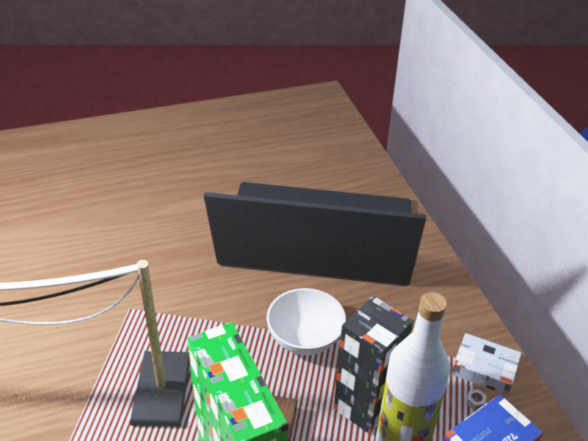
**Question:** How far off is the laptop located at x=316, y=232 from whoever took this picture?
[a] 71.1 cm [b] 118.1 cm
**Answer:** b

**Question:** Would you say the box located at x=486, y=364 is behind pixel x=212, y=188, depth-wise, from the camera's view?
[a] No [b] Yes
**Answer:** a

**Question:** Pixel x=212, y=188 to the box located at x=486, y=364, how far?
[a] 133.3 cm [b] 30.7 cm [c] 63.9 cm [d] 278.0 cm
**Answer:** c

**Question:** Which of the bowl located at x=306, y=320 and pixel x=348, y=334 is the camera farther from?
[a] pixel x=348, y=334 [b] the bowl located at x=306, y=320
**Answer:** b

